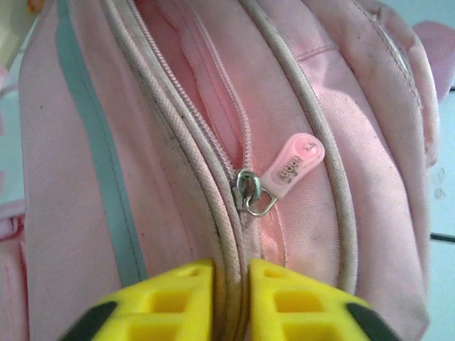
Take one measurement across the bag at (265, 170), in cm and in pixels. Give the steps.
True span ≈ 21.1 cm
Edge pixels: (24, 170), (426, 170)
Span in pixels = 426 − 24 = 402 px
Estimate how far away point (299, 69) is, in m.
0.106
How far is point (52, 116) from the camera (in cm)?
15.6
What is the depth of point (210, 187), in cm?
8.6
